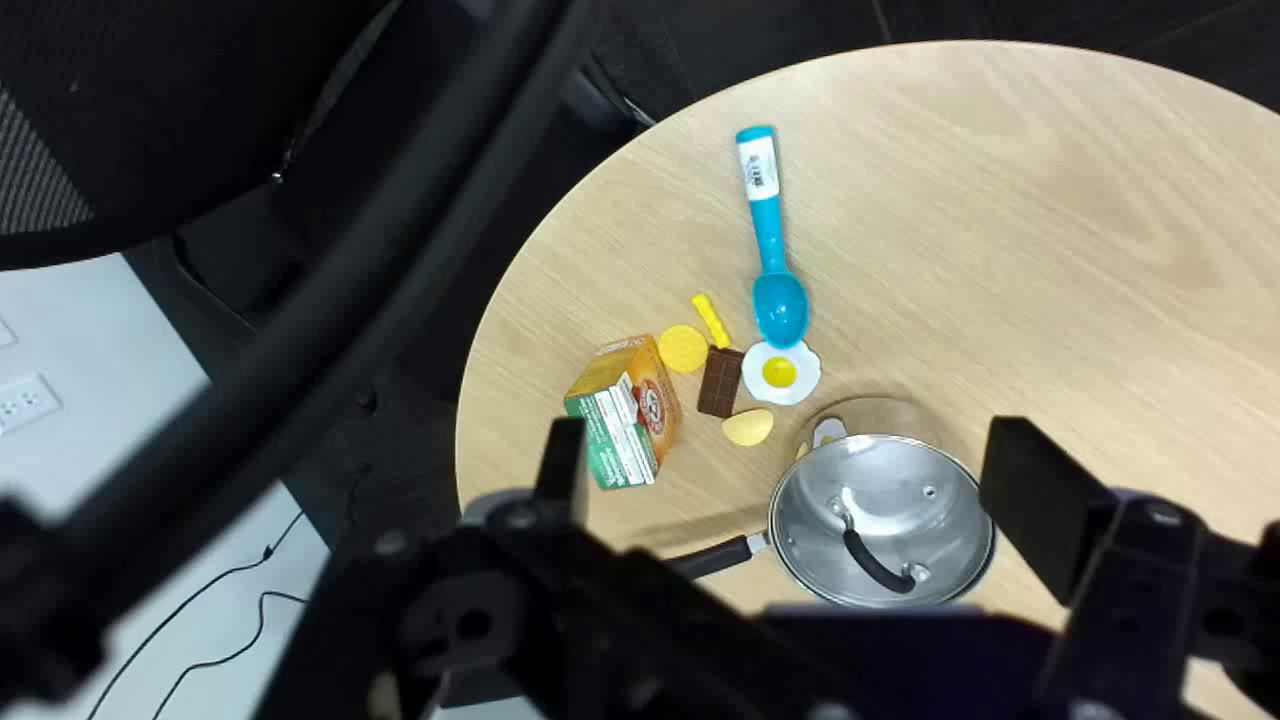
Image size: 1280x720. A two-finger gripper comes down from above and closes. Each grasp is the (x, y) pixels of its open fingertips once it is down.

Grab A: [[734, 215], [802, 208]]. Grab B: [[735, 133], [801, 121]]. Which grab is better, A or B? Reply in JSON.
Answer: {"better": "A", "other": "off_balance"}

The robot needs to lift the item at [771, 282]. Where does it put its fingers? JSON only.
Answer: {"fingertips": [[746, 241], [796, 237]]}

